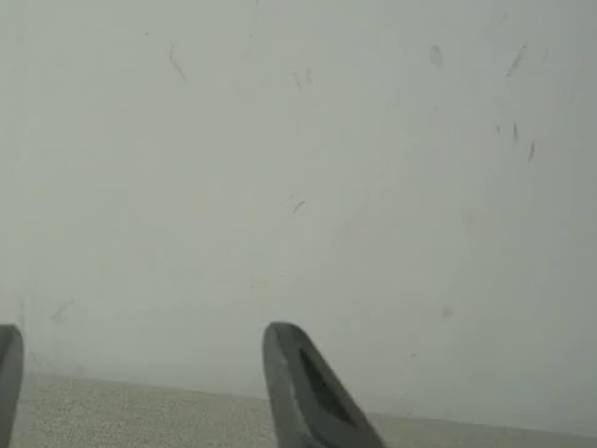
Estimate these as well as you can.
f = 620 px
Q: what's the real distance the spot at pixel column 457, row 154 to the spot at pixel column 93, row 172
[millimeters] No need to be exact.
A: 285 millimetres
Q: Does the spot at pixel column 417, row 246 lie beyond 820 millimetres of the camera?
A: No
Q: What distance is the spot at pixel column 138, row 276 from the camera at in millimeters? No need to be exact.
A: 500 millimetres
